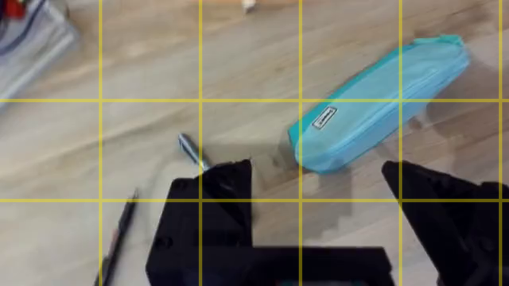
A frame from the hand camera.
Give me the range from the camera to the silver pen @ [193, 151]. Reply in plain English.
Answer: From the viewpoint of this photo, the silver pen @ [193, 151] is 37.5 centimetres away.
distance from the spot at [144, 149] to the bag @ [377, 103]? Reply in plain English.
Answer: Measured point to point, the spot at [144, 149] and the bag @ [377, 103] are 28.8 centimetres apart.
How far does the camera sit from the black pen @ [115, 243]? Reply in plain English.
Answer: Measured from the camera, the black pen @ [115, 243] is 36.0 centimetres away.
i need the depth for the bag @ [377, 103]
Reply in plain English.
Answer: The range from the camera to the bag @ [377, 103] is 30.2 centimetres.
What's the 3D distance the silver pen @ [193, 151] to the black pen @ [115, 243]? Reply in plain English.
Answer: The real-world distance between the silver pen @ [193, 151] and the black pen @ [115, 243] is approximately 14.9 centimetres.
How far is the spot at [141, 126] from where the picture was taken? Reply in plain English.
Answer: Along the camera's viewing axis, the spot at [141, 126] is 38.4 centimetres out.
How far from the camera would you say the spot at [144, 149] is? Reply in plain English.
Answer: The z-distance from the camera to the spot at [144, 149] is 38.1 centimetres.
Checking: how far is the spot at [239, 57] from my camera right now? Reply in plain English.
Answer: The range from the camera to the spot at [239, 57] is 39.8 centimetres.
